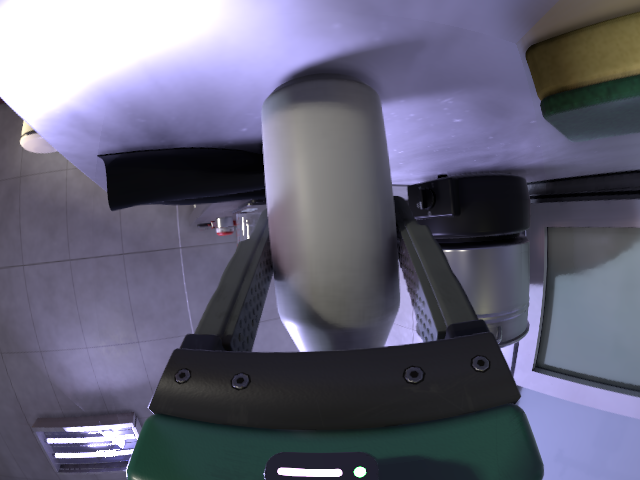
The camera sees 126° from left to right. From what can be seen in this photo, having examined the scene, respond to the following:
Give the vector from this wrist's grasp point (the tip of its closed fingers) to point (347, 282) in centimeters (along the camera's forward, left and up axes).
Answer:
(-5.8, -0.2, -3.1)

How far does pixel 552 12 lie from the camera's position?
0.177 feet

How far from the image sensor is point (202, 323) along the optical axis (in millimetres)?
88

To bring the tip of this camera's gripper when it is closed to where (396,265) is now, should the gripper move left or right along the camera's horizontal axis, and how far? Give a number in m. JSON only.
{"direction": "right", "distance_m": 0.026}

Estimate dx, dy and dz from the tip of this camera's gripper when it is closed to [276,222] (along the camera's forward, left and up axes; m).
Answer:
(-0.047, 0.026, -0.008)

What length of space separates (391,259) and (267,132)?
0.253 ft

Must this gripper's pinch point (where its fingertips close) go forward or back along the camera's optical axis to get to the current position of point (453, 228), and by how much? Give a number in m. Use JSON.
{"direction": "forward", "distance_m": 0.220}

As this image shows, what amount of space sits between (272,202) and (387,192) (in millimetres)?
49

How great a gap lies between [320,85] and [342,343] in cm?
10.6

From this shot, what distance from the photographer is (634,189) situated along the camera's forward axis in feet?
1.017

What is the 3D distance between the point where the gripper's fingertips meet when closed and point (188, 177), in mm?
122

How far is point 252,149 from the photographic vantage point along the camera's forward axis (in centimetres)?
22.3

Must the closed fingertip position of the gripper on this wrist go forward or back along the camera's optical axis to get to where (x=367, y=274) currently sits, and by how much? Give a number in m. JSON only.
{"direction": "back", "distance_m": 0.056}

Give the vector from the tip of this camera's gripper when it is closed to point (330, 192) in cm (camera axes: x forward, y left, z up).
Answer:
(-5.9, 0.4, 0.3)

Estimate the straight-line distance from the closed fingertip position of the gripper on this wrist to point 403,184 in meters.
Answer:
0.396

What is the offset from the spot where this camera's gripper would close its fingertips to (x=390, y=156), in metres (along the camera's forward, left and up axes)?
(0.121, -0.066, 0.072)

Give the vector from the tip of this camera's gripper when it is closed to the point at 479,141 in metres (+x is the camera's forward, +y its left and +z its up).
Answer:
(0.064, -0.140, 0.077)

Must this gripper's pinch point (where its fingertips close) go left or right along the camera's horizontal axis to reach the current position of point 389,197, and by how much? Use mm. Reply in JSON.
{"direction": "right", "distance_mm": 22}

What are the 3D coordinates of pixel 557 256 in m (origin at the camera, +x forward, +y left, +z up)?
(0.472, -0.505, -0.035)

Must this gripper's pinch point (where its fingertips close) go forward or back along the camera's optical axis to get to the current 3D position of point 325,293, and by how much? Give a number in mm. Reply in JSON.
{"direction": "back", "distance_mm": 57}
